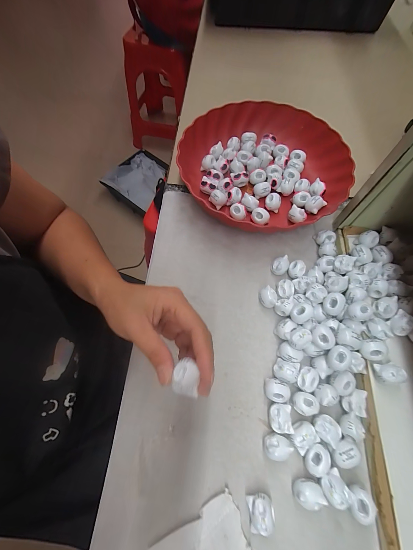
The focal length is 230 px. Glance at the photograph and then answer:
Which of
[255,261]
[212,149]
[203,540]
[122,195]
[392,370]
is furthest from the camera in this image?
[122,195]

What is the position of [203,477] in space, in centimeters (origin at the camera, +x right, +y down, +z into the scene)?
(-0.2, 19.2, 22.0)

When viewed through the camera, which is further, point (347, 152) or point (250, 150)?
point (250, 150)

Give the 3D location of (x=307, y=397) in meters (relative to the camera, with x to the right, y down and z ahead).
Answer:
(0.103, 0.125, 0.236)

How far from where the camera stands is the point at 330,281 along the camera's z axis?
0.266 meters

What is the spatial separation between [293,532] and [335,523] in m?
0.040

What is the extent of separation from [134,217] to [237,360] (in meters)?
1.140

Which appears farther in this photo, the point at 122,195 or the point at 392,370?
the point at 122,195

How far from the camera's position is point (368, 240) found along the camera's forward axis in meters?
0.291

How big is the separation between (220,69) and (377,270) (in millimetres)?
798

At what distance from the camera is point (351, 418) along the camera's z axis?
0.748 feet

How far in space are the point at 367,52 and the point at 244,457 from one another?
2.665ft

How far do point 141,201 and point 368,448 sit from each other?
1229mm

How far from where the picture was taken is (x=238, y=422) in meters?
0.241

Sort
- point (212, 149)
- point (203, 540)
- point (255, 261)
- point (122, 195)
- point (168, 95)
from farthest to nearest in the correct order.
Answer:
1. point (168, 95)
2. point (122, 195)
3. point (212, 149)
4. point (255, 261)
5. point (203, 540)

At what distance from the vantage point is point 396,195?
0.260m

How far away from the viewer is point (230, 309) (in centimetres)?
28.9

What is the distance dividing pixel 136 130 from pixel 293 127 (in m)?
1.300

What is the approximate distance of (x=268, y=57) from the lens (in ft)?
1.926

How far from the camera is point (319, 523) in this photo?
209mm

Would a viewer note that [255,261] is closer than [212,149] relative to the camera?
Yes

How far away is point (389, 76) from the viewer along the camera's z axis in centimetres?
56.2

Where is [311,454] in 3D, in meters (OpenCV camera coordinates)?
(0.100, 0.170, 0.219)
